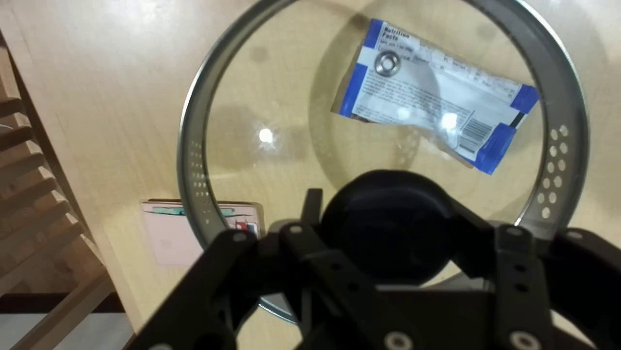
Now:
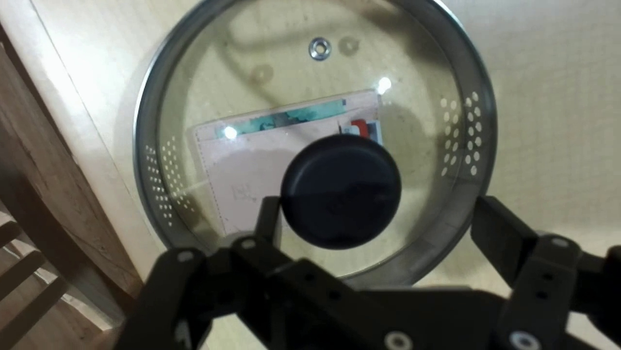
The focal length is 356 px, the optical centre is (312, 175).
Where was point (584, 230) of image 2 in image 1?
hidden
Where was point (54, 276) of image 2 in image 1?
[75, 220]
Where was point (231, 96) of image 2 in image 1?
[169, 190]
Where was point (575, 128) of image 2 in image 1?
hidden
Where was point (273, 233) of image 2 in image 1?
on the gripper
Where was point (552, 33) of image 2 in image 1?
hidden
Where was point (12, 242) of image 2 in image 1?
[51, 190]
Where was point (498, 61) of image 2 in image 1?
hidden
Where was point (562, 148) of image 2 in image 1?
hidden
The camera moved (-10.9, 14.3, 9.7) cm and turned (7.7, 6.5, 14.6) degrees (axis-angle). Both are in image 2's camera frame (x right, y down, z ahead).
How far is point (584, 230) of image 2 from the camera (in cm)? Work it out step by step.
Same point in image 1: hidden, so can't triangulate
Depth by eye ≈ 27.6 cm
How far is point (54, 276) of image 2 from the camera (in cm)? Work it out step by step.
Same point in image 1: (75, 220)
Lens distortion: small
With the camera's turn undone = (75, 220) rotated by (-7.7, -6.5, -14.6) degrees = (29, 348)
Disparity in y = 348 − 276 = 72 px
Pixels from centre = 348 − 175 = 173 px
Depth = (focal length × move down − pixels from centre × move ahead) ÷ disparity = (356 × 14.3 − 173 × 9.7) ÷ 72 = (5090.8 − 1678.1) ÷ 72 = 3412.7 ÷ 72 = 47.4 cm
